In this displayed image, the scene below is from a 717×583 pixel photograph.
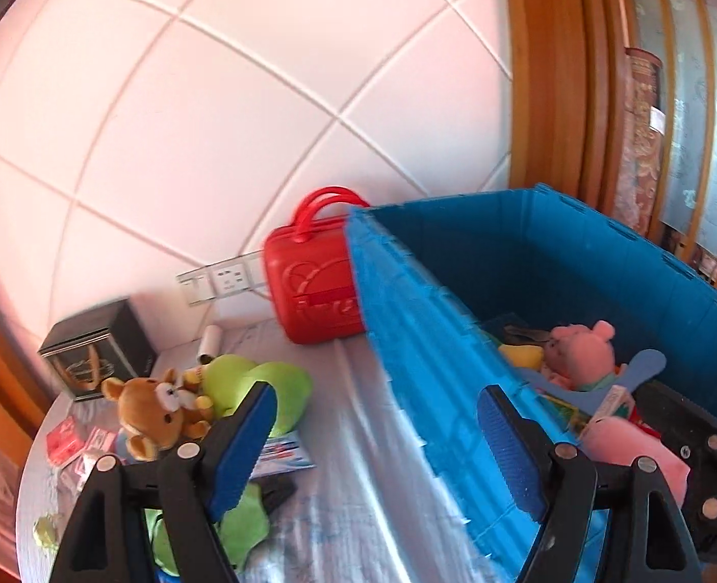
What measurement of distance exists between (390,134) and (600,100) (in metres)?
0.62

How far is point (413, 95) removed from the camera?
1.894 feet

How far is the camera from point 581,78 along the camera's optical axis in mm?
492

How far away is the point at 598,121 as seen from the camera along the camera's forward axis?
567 mm

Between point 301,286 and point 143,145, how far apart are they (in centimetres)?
42.5

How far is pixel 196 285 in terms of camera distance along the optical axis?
620 mm

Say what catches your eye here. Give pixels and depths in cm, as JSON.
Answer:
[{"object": "brown plush bear", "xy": [154, 412], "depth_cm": 35.0}]

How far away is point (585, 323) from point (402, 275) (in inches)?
15.93

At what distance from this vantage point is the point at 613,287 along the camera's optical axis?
38.6 cm

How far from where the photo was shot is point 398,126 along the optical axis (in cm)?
60.7

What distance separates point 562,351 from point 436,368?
263 mm

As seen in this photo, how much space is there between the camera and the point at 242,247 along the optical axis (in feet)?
2.06

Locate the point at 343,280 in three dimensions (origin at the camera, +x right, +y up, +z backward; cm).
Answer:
(-2.7, 2.0, -55.8)

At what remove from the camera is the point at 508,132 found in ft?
2.27

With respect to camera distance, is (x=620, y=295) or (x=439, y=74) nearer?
(x=620, y=295)

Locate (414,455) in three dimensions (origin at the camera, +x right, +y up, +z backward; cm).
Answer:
(8.1, -24.1, -41.1)

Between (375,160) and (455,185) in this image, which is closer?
(375,160)

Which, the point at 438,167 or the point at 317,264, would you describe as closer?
the point at 317,264
